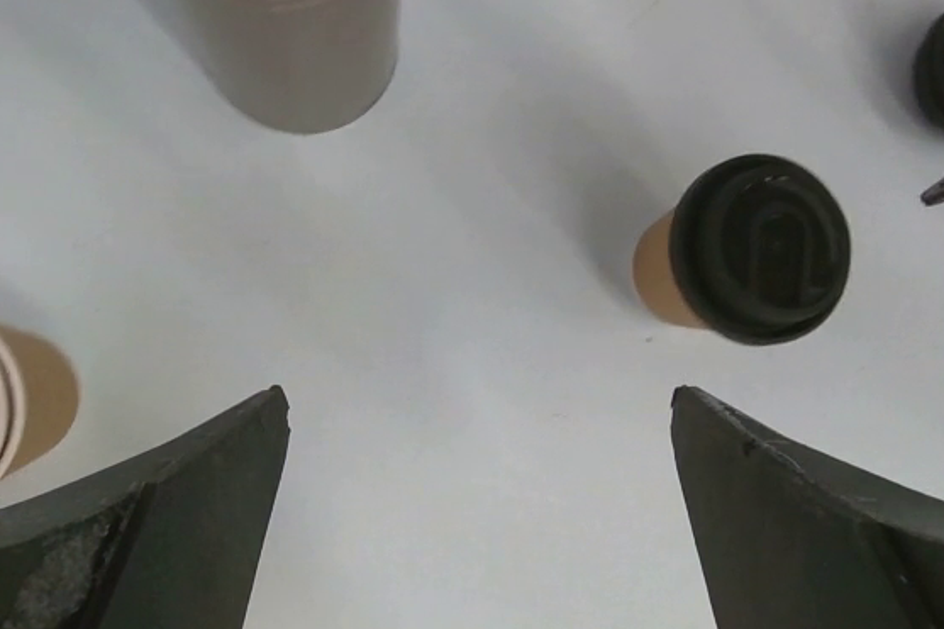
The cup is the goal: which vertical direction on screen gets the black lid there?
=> up
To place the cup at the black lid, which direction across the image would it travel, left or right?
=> right
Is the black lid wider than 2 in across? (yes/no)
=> yes
